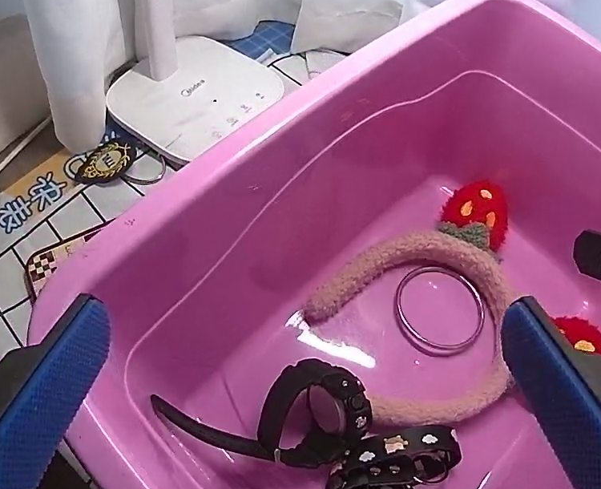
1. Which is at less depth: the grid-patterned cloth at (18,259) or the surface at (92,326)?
The surface at (92,326).
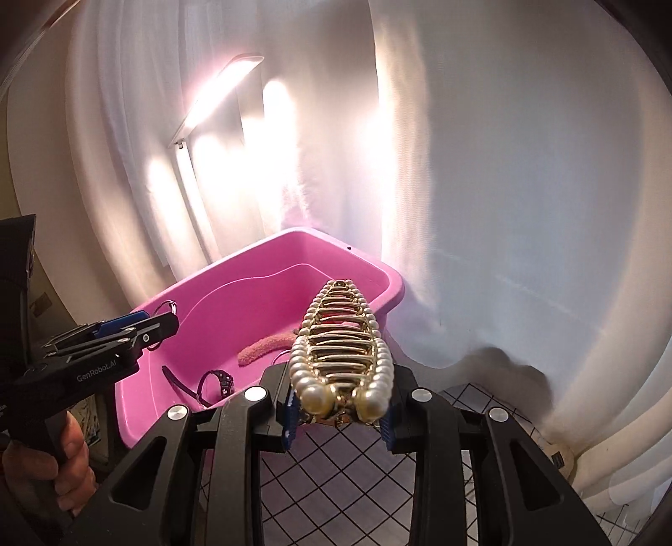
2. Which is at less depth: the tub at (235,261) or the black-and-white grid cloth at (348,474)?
The black-and-white grid cloth.
